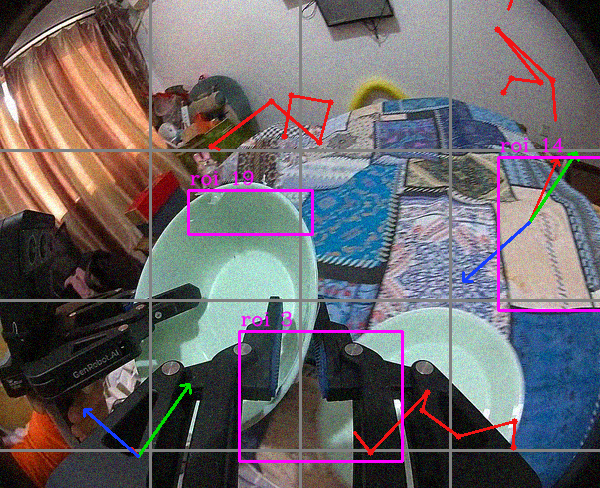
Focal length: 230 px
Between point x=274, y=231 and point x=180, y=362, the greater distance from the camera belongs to point x=274, y=231.
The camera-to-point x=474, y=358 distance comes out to 151 millimetres.
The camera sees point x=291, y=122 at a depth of 1518 millimetres.
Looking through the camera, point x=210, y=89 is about 1303 millimetres away.
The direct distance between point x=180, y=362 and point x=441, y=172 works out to 489 millimetres.
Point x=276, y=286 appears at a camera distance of 146 millimetres.
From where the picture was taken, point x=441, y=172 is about 372 millimetres away.
